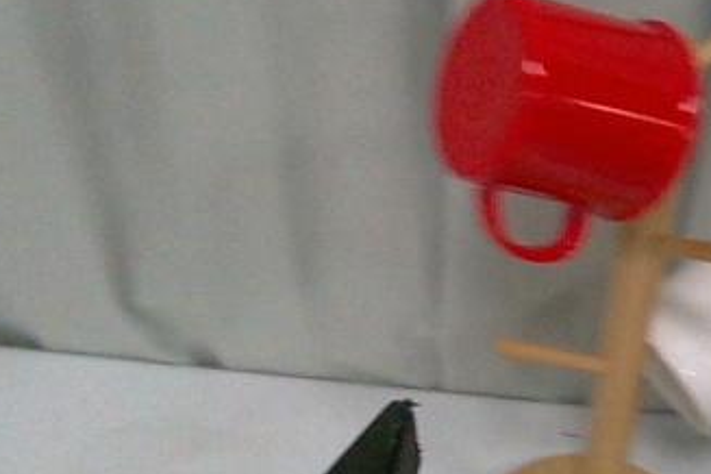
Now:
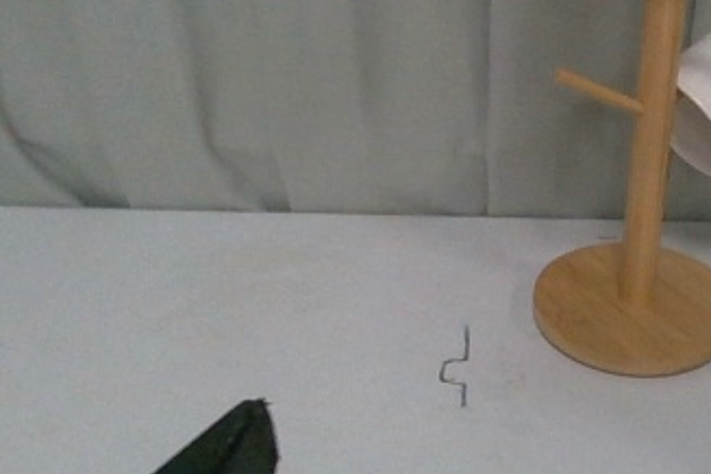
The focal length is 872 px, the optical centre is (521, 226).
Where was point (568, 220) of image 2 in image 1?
[533, 406]
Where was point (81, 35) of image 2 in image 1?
out of view
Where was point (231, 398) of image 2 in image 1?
out of view
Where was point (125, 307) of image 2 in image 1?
out of view
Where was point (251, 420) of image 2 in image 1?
on the gripper
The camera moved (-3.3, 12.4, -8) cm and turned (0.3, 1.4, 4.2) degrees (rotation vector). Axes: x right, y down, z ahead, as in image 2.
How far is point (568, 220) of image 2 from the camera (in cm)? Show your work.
Same point in image 1: (533, 406)
Lens distortion: small
Without the rotation = (533, 406) rotated by (-0.3, -1.4, -4.2) degrees = (525, 410)
Disparity in y = 410 - 220 = 190 px
Pixels from centre = 410 - 226 = 184 px
Depth = (focal length × move down - pixels from centre × move ahead) / disparity = (872 × 12.4 - 184 × (-8)) / 190 = (10812.8 - (-1472)) / 190 = 12284.8 / 190 = 64.7 cm
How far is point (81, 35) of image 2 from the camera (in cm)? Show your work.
Same point in image 1: out of view, so can't triangulate
Depth by eye ≈ 53.7 cm
